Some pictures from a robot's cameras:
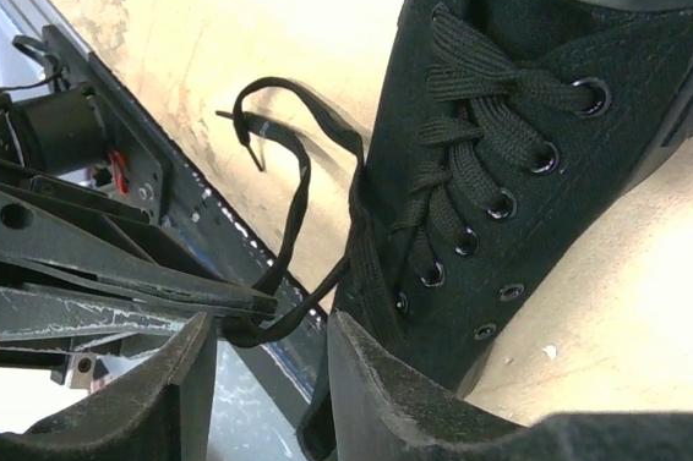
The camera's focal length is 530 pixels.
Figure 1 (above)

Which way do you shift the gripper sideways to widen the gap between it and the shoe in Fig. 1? left
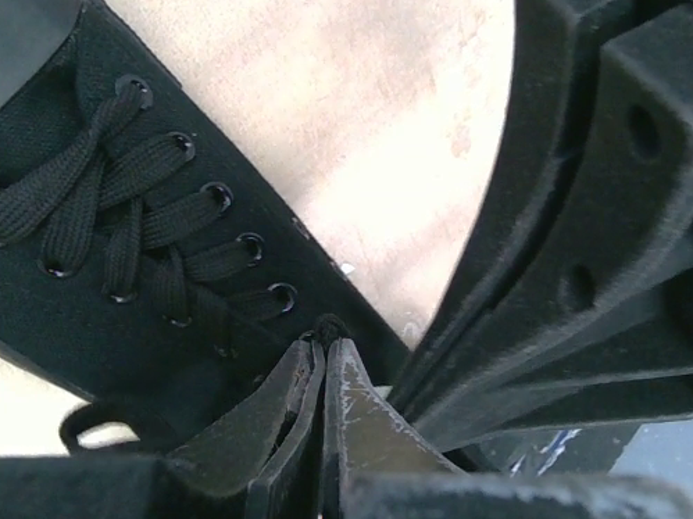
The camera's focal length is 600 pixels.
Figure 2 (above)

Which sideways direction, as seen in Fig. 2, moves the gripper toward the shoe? left
